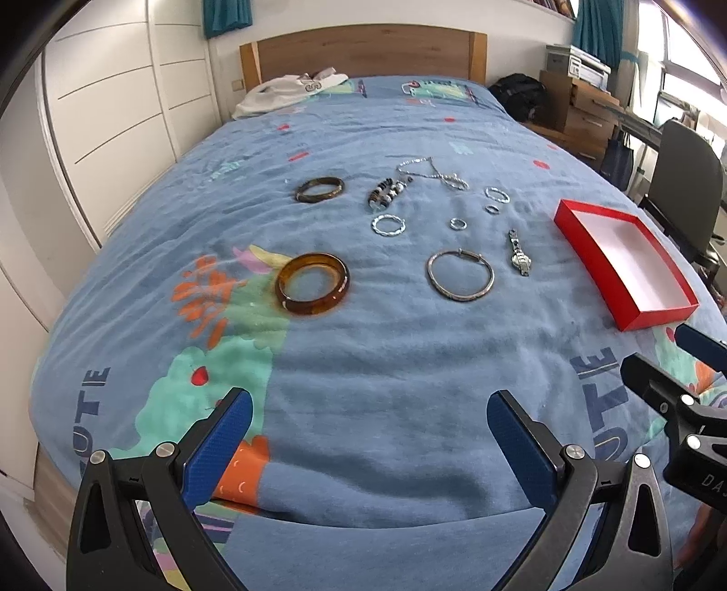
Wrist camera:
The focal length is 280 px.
**Estimate the camera's range to the spot at pixel 261,468.**
164 millimetres

**Estimate the camera's range to the spot at pixel 248,206.**
379 millimetres

**Estimate the camera's range to the spot at pixel 201,102.**
1182 millimetres

